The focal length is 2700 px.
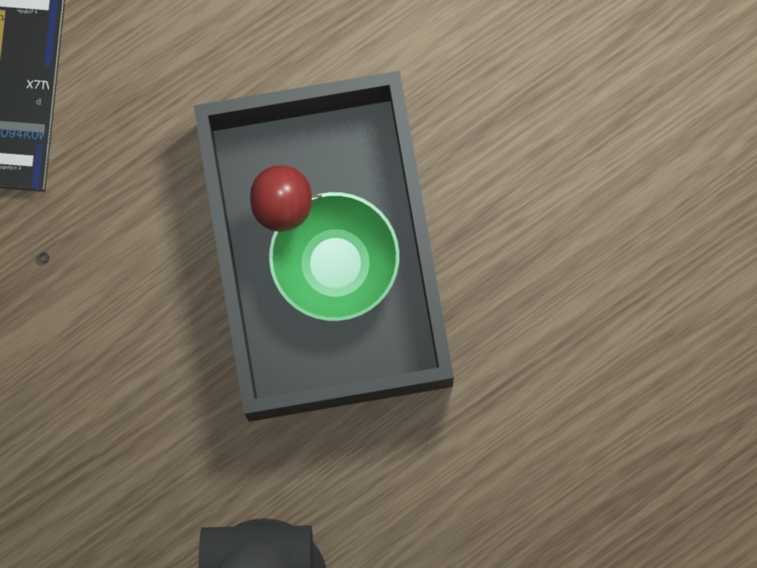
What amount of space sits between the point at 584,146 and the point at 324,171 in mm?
255

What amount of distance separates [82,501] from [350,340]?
30.1 cm

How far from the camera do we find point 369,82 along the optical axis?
2.577 metres

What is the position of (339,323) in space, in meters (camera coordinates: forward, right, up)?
(2.615, -0.038, -0.038)

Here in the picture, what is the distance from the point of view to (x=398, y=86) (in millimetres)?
2576

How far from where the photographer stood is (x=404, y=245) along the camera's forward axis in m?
2.625

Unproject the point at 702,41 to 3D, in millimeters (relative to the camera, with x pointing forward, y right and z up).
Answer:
(2656, 319, 239)

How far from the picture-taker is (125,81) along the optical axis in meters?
2.657

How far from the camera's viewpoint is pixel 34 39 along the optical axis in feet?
8.684

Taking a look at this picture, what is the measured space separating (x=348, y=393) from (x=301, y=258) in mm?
162

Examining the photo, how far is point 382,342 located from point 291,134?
0.225m

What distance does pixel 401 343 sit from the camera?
261.1 cm

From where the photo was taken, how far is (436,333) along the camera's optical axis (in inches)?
99.97

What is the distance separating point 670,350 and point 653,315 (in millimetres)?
38

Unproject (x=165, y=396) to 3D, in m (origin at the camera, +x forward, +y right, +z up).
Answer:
(2.609, -0.206, -0.108)

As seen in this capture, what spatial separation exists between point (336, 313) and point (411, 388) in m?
0.105

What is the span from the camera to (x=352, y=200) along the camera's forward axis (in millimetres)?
2592

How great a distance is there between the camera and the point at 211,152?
8.427 feet
